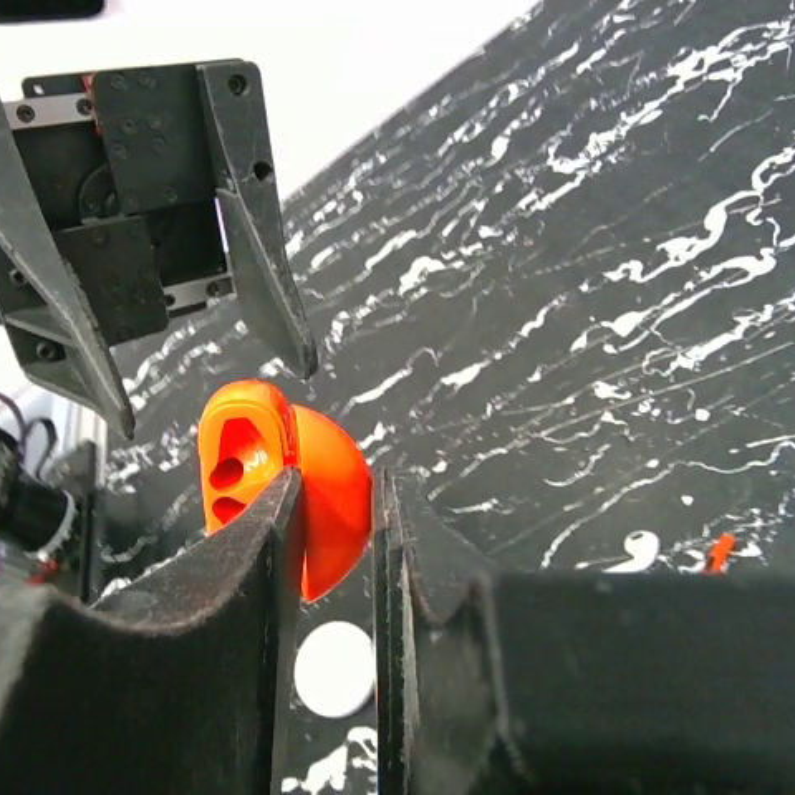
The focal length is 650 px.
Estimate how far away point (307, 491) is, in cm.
14.0
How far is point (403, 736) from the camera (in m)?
0.068
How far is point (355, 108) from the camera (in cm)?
70.6
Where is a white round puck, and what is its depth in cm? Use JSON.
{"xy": [337, 655], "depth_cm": 36.3}
